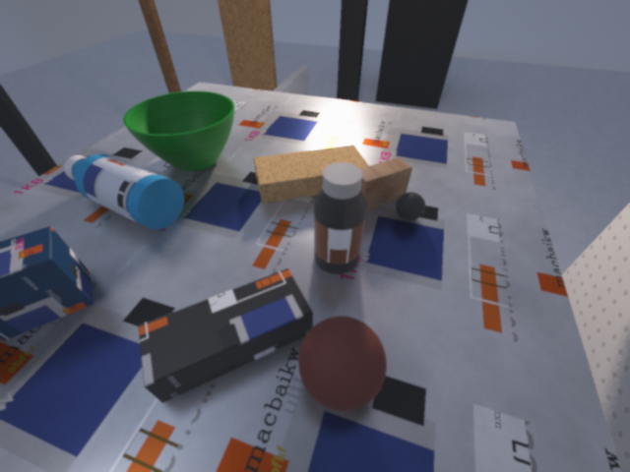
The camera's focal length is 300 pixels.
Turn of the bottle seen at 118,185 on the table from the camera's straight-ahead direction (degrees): 61 degrees
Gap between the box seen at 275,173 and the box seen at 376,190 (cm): 1.3 centimeters
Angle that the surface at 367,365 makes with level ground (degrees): 38 degrees
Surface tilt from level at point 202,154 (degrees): 60 degrees
